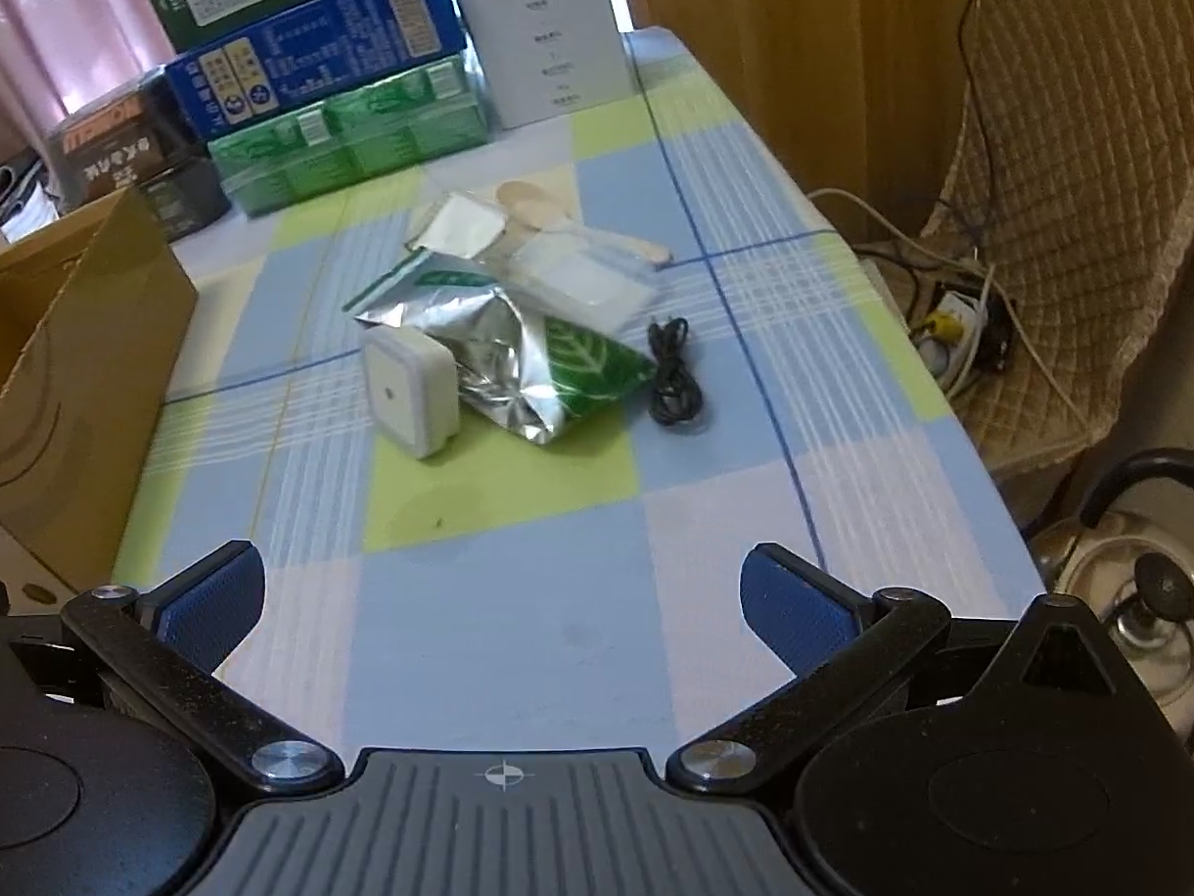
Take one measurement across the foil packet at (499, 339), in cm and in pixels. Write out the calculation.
True span ≈ 6.8 cm
Endpoints: (466, 401), (522, 298)
Apparent span = √((522 - 466)² + (401 - 298)²) = 117 px
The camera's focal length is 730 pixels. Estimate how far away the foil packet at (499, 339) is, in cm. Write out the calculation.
Depth = focal length · true span / apparent span = 730 · 6.8 / 117 = 42.4 cm
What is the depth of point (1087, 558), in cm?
34.2
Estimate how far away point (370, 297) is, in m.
0.455
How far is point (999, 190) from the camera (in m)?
0.742
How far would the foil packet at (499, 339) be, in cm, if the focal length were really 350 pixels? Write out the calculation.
Depth = focal length · true span / apparent span = 350 · 6.8 / 117 = 20.3 cm
